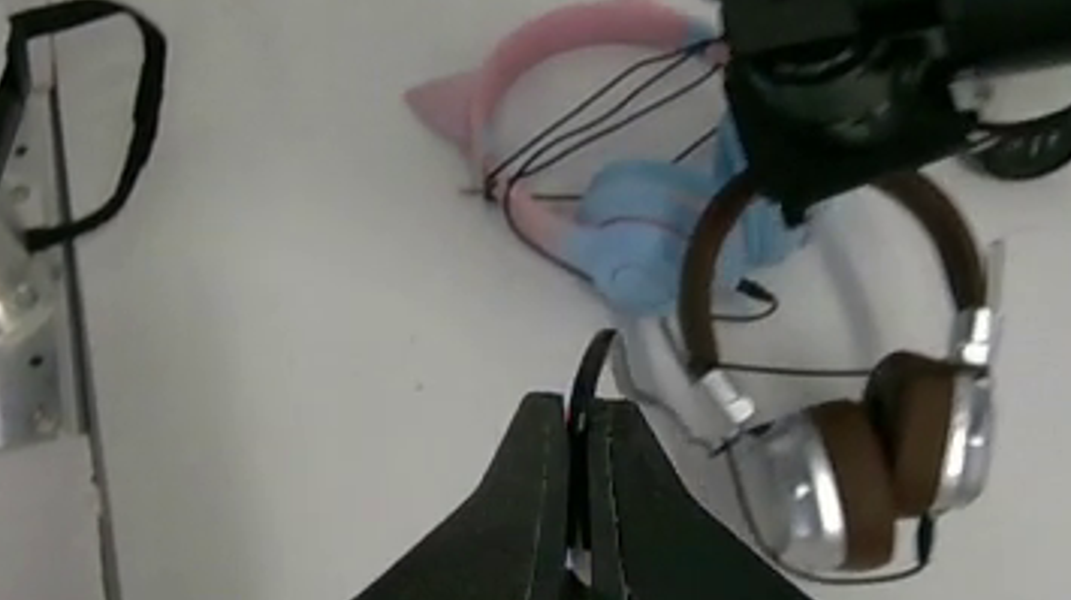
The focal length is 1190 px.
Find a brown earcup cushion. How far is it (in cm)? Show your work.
Pixel: (858, 456)
Edges: (839, 402), (879, 566)
Size in pixels = √((879 − 839)² + (566 − 402)²) = 169 px
Actual size ≈ 7.1 cm
Depth = focal length × actual size ÷ size in pixels = 1190 × 7.1 ÷ 169 = 50.0 cm
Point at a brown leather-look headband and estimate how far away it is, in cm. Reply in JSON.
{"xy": [963, 269], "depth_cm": 54.5}
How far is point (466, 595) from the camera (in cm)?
8.4
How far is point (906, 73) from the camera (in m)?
0.404
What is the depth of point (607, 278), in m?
0.598
